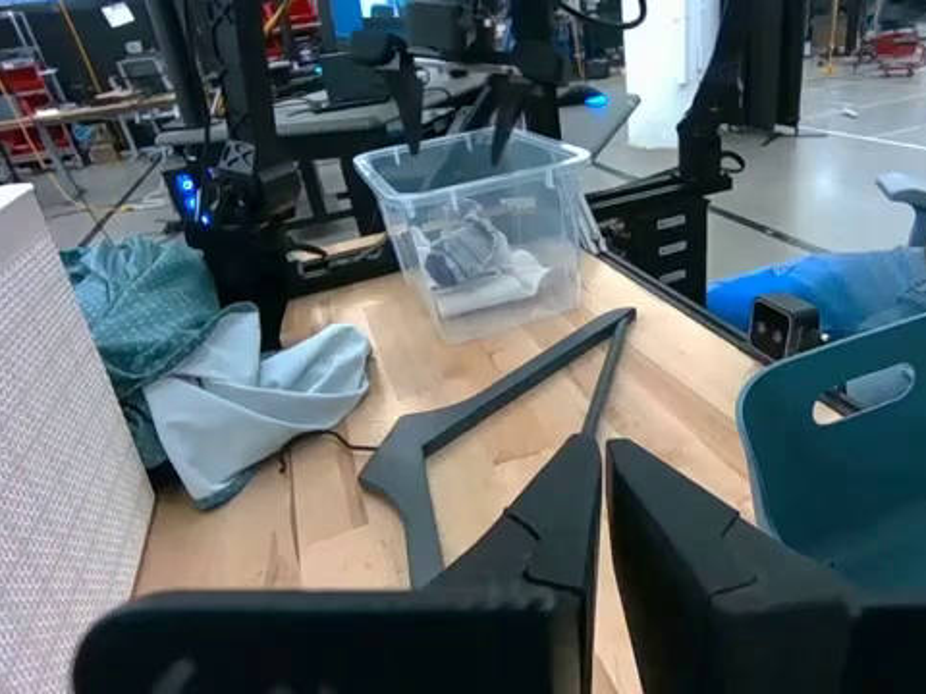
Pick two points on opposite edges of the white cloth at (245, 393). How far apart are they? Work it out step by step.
Physical size ≈ 17.4 cm
Opposite edges: (166, 448), (346, 326)
Apparent size = sqrt((346 - 166)^2 + (448 - 326)^2) = 217 px
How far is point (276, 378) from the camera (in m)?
0.49
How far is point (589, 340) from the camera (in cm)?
56.9
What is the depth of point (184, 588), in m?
0.38
